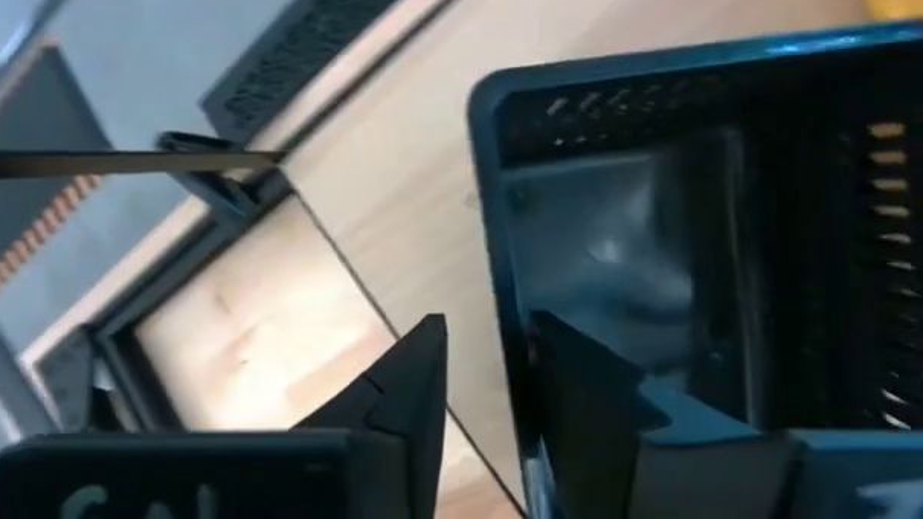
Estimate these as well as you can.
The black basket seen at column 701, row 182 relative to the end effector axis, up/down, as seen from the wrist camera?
up by 2.5 centimeters
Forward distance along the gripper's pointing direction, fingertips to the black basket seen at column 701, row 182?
4.6 centimeters
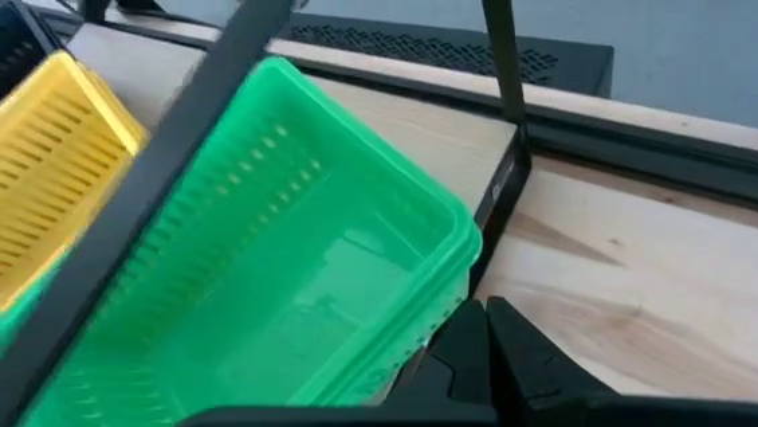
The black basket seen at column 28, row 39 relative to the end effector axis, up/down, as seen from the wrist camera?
up by 8.1 centimeters
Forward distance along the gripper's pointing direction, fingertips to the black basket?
20.6 centimeters
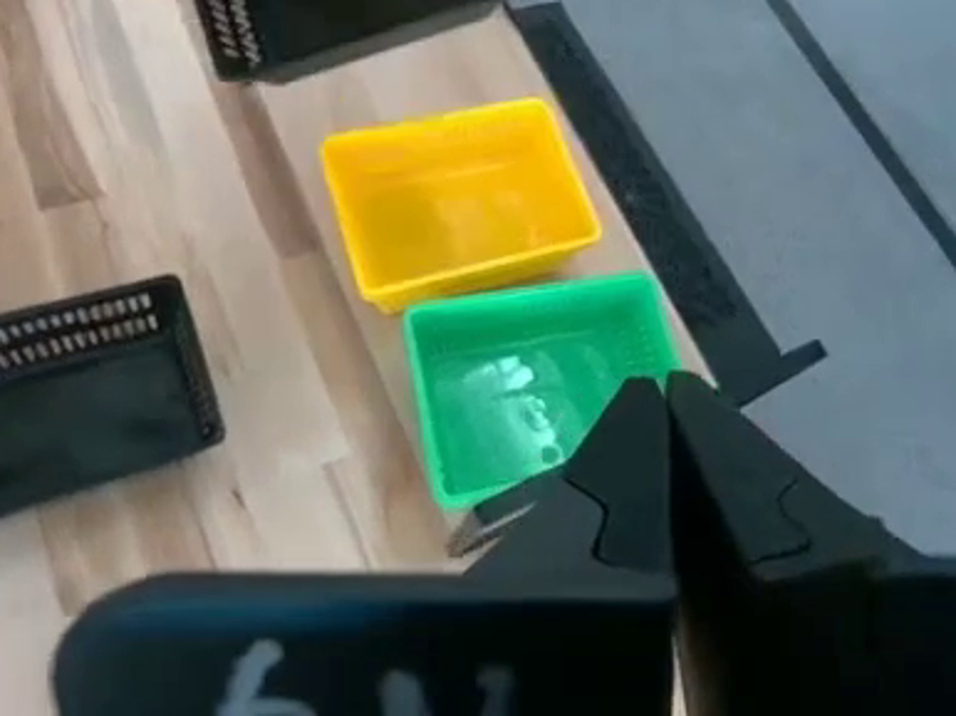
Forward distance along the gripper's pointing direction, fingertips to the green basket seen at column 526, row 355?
37.7 centimeters
